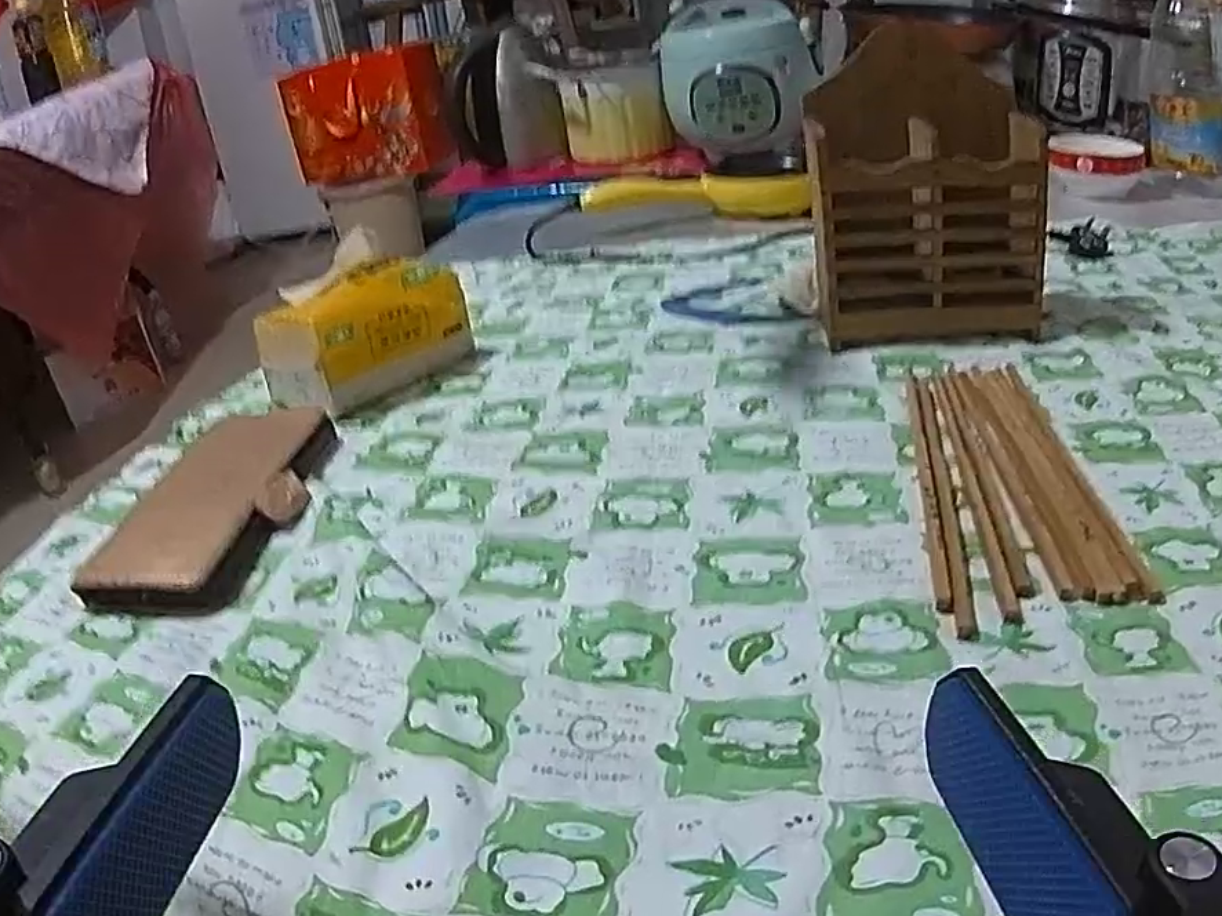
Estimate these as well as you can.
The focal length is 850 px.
[request] Planning a pinch grasp on the yellow tissue box: how wide is it? Round it.
[reply] 8 centimetres
[request] The yellow tissue box, length end to end? Round it.
[reply] 14 centimetres
[request] The brown slatted wooden utensil holder or the brown case: which one is farther away from the camera?
[reply] the brown slatted wooden utensil holder
